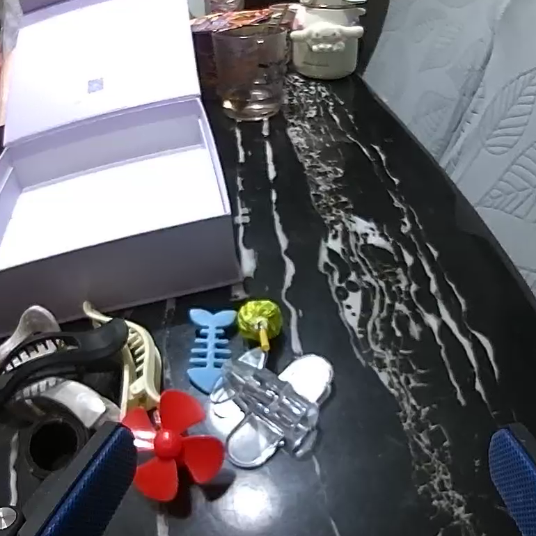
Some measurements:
Operator: To bring the yellow-green lollipop to the black hair clip @ (58,364), is the motion to the right or to the left in the image? Format: JSON
Robot: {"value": "left"}
Operator: Moving the yellow-green lollipop horizontally to reach the open lavender box @ (100,214): right or left? Format: JSON
Robot: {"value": "left"}
Operator: Where the white teapot is the reference, is the black hair clip @ (58,364) right or left of it in the photo? Format: JSON
Robot: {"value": "left"}
Operator: Toward which side of the frame must the black hair clip @ (58,364) be moved to get to the red propeller? Say left or right. Format: JSON
Robot: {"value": "right"}
Operator: Which direction, right or left, would a robot push the black hair clip @ (58,364) to get it to the blue fishbone clip @ (206,353)? Format: JSON
Robot: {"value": "right"}
Operator: Is the yellow-green lollipop narrow enough to fit between fingers with a 40 mm opening? Format: JSON
Robot: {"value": true}
Operator: The open lavender box @ (100,214) is staying where it is; to get the white teapot there, must it go farther from the camera or closer to it? Format: JSON
Robot: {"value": "closer"}
Operator: For moving the open lavender box @ (100,214) to the yellow-green lollipop, state the direction in the image: up or down. Format: JSON
Robot: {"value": "down"}
